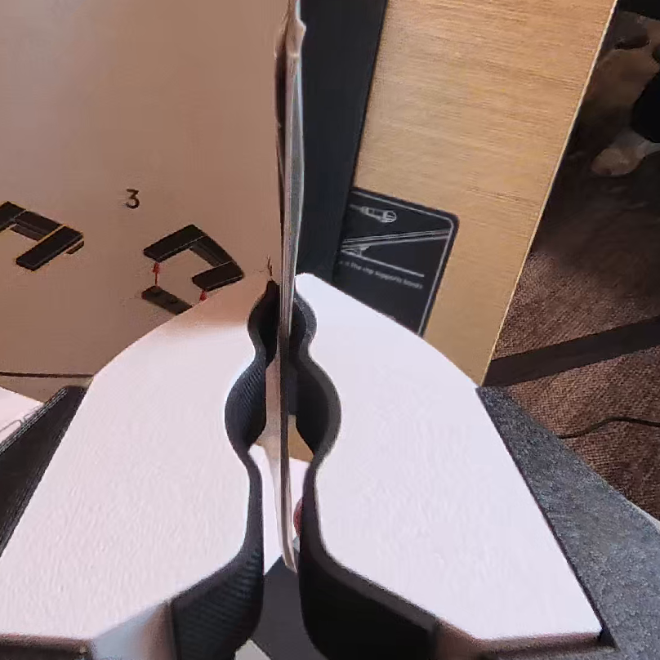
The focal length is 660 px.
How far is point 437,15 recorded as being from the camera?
128 millimetres

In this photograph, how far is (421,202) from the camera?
148mm

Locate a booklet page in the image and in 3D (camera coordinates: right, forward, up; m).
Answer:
(95, 135), at (-0.058, 0.156, 0.048)

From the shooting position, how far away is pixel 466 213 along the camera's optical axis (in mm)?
147

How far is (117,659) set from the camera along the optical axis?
2.45 inches

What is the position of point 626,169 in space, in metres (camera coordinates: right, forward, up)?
(0.809, 1.873, 0.445)

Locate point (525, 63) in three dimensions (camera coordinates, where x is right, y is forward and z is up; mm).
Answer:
(37, 128, 51)

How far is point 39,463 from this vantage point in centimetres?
8.1

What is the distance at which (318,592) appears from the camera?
7.4 cm

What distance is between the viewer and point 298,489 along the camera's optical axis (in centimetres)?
27.1

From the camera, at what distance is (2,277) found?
183 mm
